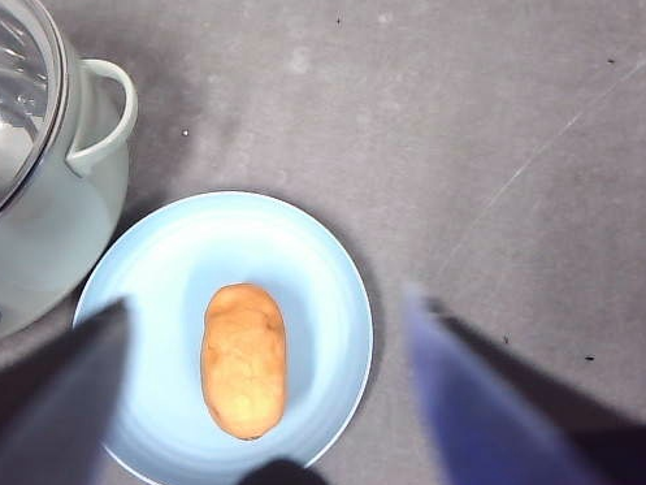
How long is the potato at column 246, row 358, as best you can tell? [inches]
3.6 inches

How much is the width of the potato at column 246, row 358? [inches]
2.0 inches

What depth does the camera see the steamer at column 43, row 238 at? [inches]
13.5 inches

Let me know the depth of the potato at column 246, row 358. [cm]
34.5 centimetres

